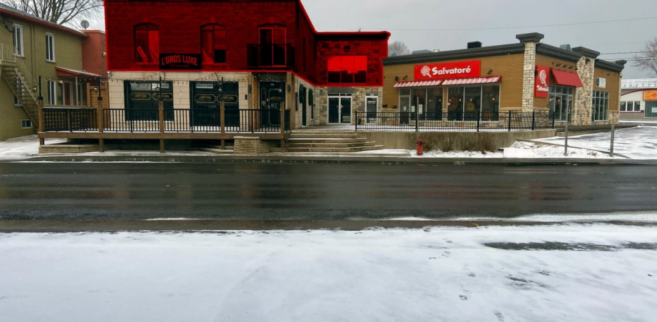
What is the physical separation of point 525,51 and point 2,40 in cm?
2972

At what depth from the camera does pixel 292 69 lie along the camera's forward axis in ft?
83.6

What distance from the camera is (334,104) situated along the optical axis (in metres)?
34.6

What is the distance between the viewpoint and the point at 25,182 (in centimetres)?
1258

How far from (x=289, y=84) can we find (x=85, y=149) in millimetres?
10440

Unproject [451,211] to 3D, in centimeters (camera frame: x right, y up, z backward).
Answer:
(229, -93, -881)

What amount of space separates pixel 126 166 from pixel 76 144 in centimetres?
655

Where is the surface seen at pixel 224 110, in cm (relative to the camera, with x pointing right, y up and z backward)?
(-474, 229, -2172)

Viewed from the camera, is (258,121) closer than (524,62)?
Yes

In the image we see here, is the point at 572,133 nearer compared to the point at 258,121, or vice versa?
the point at 258,121

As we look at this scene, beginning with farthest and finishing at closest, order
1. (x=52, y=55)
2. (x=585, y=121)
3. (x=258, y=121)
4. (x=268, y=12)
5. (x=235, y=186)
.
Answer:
(x=585, y=121) → (x=52, y=55) → (x=268, y=12) → (x=258, y=121) → (x=235, y=186)

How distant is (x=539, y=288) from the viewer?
15.1 ft

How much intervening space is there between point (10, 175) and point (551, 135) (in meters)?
25.9

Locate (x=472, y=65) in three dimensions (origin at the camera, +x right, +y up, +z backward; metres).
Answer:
(9.44, 6.29, -31.20)

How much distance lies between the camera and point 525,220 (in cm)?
805

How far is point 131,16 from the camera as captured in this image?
2534 cm

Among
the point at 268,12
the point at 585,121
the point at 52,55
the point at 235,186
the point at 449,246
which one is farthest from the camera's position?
the point at 585,121

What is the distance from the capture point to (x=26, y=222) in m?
7.77

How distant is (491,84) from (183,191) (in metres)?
24.7

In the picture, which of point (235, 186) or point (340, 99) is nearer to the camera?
point (235, 186)

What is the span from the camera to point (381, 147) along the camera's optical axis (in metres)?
23.2

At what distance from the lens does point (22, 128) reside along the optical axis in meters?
26.4

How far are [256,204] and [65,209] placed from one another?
3533mm
